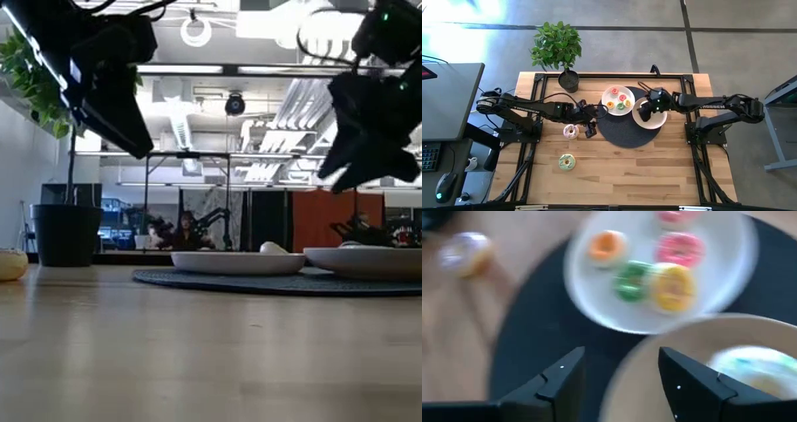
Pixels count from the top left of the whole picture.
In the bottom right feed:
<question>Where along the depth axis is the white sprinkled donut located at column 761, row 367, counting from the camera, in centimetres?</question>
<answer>15.9 cm</answer>
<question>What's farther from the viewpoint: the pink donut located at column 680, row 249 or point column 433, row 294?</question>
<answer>point column 433, row 294</answer>
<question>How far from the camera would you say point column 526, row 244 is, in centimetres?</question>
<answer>34.8 cm</answer>
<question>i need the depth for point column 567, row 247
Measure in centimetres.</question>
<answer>31.3 cm</answer>
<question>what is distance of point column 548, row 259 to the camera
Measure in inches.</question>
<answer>12.5 in</answer>
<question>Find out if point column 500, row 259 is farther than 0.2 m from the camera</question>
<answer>yes</answer>
